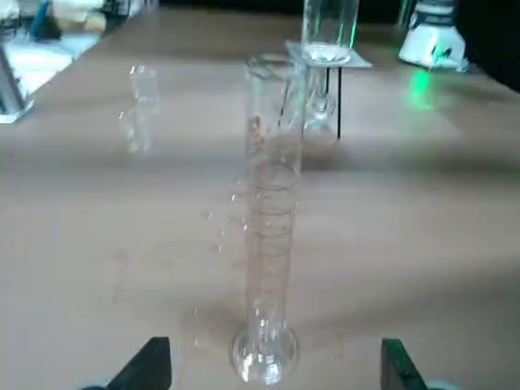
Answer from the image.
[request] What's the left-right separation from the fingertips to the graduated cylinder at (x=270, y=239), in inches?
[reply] left by 0.5
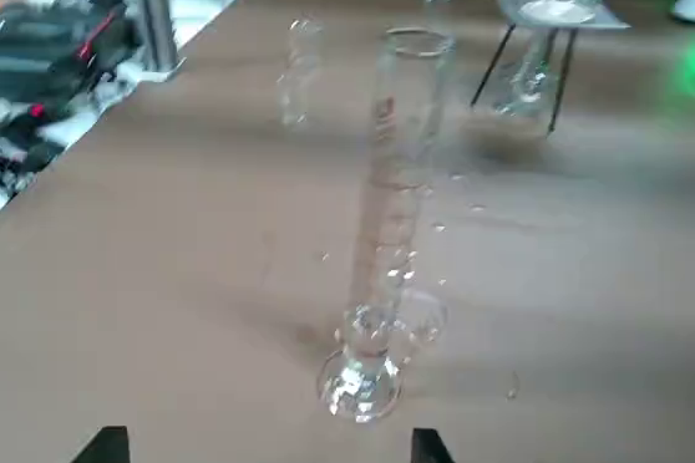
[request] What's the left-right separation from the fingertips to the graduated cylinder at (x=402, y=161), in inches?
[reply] right by 2.2
